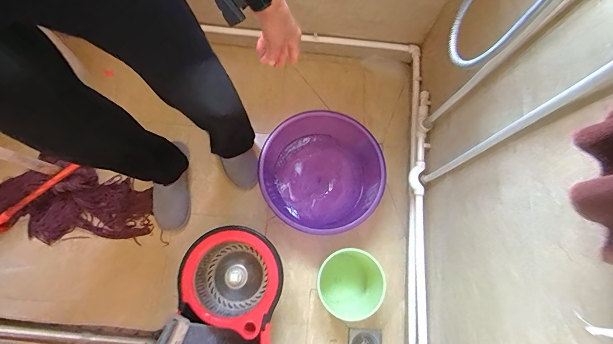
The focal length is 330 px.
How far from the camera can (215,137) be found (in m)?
1.028

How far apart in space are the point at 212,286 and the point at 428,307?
55.8cm

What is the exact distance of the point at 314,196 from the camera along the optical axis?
104.1cm

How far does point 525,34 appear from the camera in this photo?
585 mm

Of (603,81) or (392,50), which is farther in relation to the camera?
(392,50)

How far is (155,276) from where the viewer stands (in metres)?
0.994

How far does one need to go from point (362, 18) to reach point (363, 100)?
27.8 cm

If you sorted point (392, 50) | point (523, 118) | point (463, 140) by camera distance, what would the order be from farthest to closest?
1. point (392, 50)
2. point (463, 140)
3. point (523, 118)

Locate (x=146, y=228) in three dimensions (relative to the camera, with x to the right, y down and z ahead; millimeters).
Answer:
(-500, 177, 1026)

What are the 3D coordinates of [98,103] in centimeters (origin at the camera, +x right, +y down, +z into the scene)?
(-42.1, -13.8, 66.4)

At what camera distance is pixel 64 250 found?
996mm

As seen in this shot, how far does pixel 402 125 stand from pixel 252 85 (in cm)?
56.9

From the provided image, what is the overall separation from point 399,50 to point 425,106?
336 mm

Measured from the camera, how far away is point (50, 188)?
38.96 inches

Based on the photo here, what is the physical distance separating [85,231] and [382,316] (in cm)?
93.6

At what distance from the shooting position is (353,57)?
1220 mm

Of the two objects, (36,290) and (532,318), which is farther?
(36,290)

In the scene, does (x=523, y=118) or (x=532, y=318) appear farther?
(x=523, y=118)

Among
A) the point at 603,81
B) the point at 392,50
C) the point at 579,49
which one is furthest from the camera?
the point at 392,50

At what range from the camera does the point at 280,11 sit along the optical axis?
0.505 meters

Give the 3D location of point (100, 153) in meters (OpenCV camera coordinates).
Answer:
(-0.433, -0.039, 0.690)

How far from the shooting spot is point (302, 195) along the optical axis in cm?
104.4

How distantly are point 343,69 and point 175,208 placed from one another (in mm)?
762
